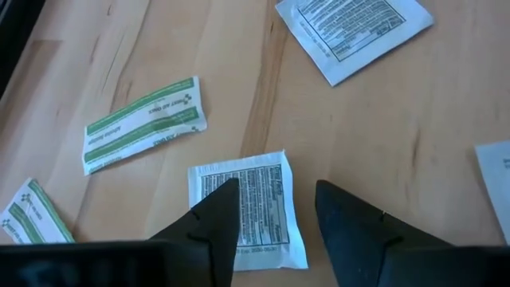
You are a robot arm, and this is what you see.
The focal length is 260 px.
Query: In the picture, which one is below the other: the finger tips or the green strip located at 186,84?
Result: The finger tips appear below the green strip located at 186,84 in the picture.
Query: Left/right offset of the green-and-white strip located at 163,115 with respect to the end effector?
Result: 6.4 centimetres to the left to line up with the green-and-white strip located at 163,115.
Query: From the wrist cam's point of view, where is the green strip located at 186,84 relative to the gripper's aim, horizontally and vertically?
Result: You'd go 5.0 centimetres to the left and 3.8 centimetres up.
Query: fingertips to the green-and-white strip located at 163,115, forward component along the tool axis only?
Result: About 4.7 centimetres along the axis.
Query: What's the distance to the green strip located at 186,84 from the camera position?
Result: Close to 14.7 centimetres.
